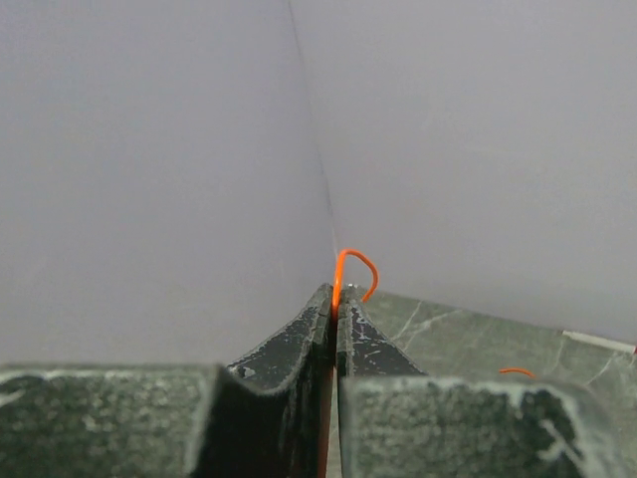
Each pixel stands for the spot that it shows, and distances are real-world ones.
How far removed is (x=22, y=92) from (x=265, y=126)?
243 mm

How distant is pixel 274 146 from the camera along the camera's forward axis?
46.9 cm

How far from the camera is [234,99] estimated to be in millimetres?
387

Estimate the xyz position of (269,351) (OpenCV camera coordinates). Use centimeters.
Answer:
(-1.0, 2.3, 8.8)

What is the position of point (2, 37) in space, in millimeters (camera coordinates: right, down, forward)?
(-146, -93, 211)

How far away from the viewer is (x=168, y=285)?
0.350 m

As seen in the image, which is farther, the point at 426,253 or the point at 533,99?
the point at 426,253

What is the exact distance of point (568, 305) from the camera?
598mm

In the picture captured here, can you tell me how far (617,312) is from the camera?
570mm

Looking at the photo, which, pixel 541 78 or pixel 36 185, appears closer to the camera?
pixel 36 185

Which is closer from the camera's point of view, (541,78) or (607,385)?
(541,78)

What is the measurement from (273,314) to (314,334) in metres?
0.449

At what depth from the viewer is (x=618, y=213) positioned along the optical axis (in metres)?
0.470

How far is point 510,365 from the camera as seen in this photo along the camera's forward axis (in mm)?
616

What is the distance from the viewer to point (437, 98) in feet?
1.521

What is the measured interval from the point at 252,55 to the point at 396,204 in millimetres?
290

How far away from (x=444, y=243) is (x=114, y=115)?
0.468m

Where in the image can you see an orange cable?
(338, 273)
